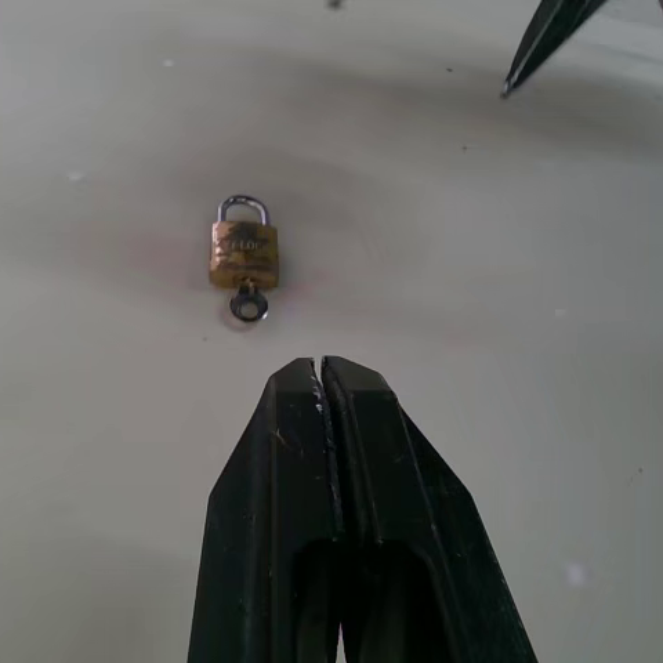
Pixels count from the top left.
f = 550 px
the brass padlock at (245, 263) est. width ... 2 centimetres
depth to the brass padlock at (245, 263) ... 18 centimetres
